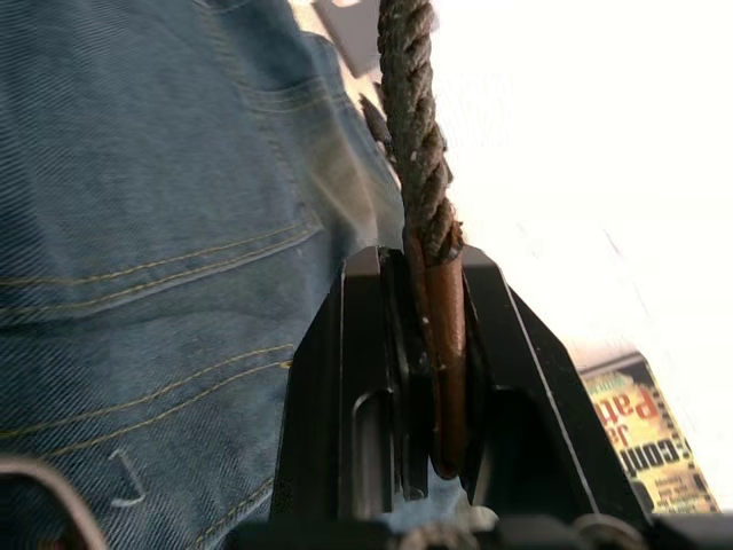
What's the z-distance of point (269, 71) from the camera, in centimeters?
29.2cm
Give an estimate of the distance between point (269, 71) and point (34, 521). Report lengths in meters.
0.272m
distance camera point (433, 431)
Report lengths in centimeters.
6.3cm
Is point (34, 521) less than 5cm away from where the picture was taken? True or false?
false
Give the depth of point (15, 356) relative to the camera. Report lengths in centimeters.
9.8cm
